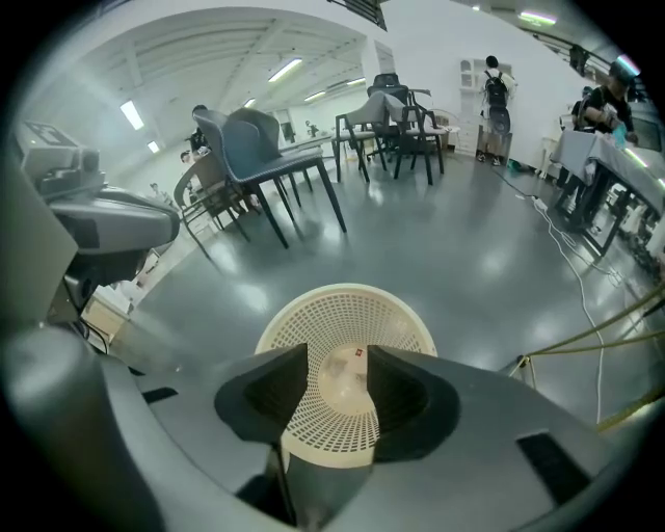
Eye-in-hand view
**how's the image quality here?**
it's a bit soft and distorted by a fisheye lens, with dark corners and bright ceiling lights.

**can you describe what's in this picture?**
a gripper's dark fingers are over a cream-colored perforated plastic basket on a shiny gray floor, with chairs, tables and a few people in a big white room behind it.

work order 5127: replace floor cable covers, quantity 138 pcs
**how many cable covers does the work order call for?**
138 pcs

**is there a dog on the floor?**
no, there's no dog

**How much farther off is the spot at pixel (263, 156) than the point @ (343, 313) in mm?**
518 millimetres, approximately.

